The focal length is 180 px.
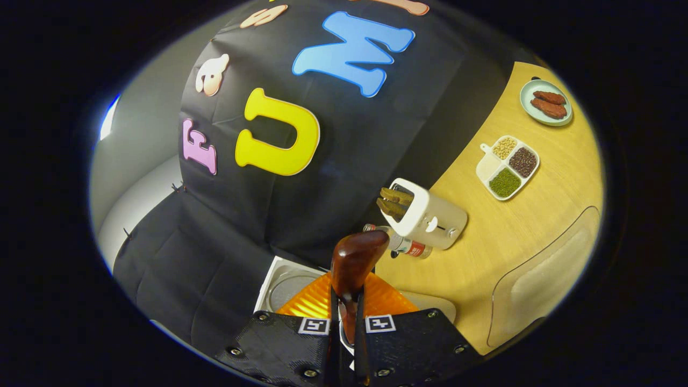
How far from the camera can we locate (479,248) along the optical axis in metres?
0.291

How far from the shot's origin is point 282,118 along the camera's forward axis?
1.633 feet

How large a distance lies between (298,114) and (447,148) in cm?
50.3

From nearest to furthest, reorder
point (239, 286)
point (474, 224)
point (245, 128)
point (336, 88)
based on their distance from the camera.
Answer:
point (474, 224) < point (336, 88) < point (245, 128) < point (239, 286)

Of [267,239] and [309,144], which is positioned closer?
[309,144]

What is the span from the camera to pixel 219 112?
490 mm

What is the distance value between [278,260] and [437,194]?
1.798 feet

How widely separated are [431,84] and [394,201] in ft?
1.356

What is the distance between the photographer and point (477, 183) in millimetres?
384

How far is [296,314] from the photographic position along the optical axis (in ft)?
0.224

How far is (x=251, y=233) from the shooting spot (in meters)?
0.811

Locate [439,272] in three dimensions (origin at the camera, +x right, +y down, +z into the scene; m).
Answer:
(0.251, 0.230, 0.373)

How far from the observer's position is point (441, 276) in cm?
35.7

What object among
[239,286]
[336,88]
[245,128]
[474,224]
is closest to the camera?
[474,224]

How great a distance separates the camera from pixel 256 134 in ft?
1.768

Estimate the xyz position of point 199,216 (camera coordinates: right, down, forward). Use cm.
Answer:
(-90.4, 14.0, 78.2)

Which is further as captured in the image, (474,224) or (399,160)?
(399,160)

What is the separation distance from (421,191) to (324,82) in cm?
45.0

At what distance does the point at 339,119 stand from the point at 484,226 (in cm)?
52.6

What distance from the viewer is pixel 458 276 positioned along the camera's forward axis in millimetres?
306

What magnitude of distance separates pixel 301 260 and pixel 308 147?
657mm

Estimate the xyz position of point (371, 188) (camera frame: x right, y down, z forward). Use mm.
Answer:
(96, -31, 633)

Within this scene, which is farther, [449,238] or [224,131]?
[224,131]
